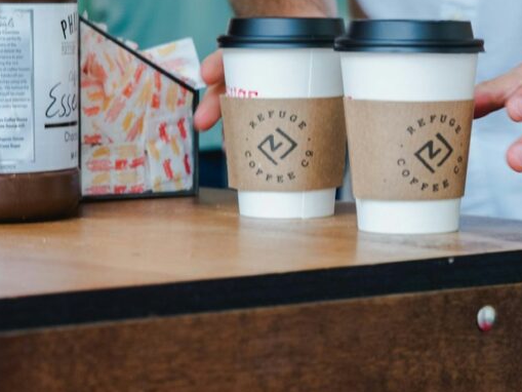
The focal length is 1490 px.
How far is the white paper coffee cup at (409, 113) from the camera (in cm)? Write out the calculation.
Endpoints: (408, 20), (408, 235)
Physical size ≈ 14.4 cm
Size in the image = 235 - 20 = 215 px
Distance = focal length · physical size / size in the image = 1490 · 14.4 / 215 = 99.8 cm
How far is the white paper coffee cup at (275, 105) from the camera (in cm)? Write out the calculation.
Endpoints: (281, 17), (285, 219)
Physical size ≈ 14.8 cm
Size in the image = √((285 - 281)² + (219 - 17)²) = 202 px
Distance = focal length · physical size / size in the image = 1490 · 14.8 / 202 = 109.2 cm
